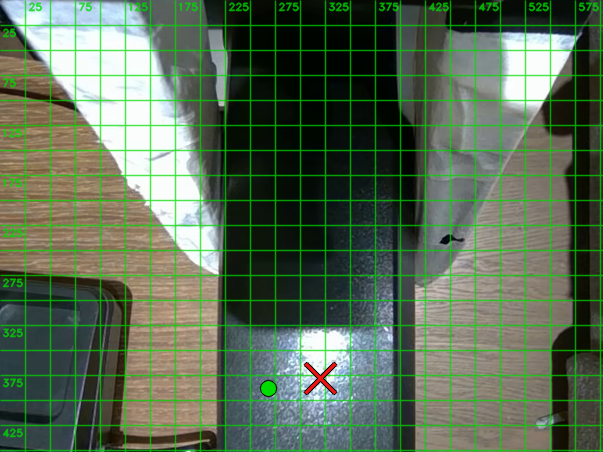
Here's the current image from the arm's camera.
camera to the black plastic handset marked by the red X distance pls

8.7 centimetres

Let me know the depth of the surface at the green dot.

8.8 centimetres

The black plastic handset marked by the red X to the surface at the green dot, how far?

0.8 centimetres

